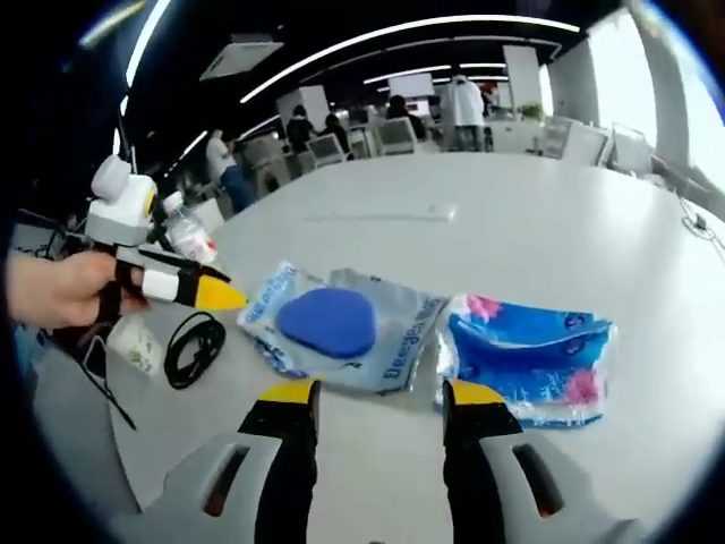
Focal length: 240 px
- Say whether the surface at (333,159) is located less than 1000 mm from the camera that shot this. Reply YES or NO.
- NO
- Looking at this photo, what's the depth of the blue wrapped pack at (534,360)? Measure in mm. Roughly is fine.
- 135 mm
- Say which is nearer to the lens: the surface at (316,88) or the surface at (354,458).
- the surface at (354,458)
- Estimate the real-world distance between the surface at (333,159) and the blue wrapped pack at (534,360). Measure in mm. Roughly is fine.
- 3203 mm
- How far is the surface at (520,195) from the surface at (316,88)? Measure in mm. Roughly is fine.
- 5121 mm
- For this image, determine the depth of the surface at (552,129). Measure in mm. Roughly is fine.
- 1819 mm
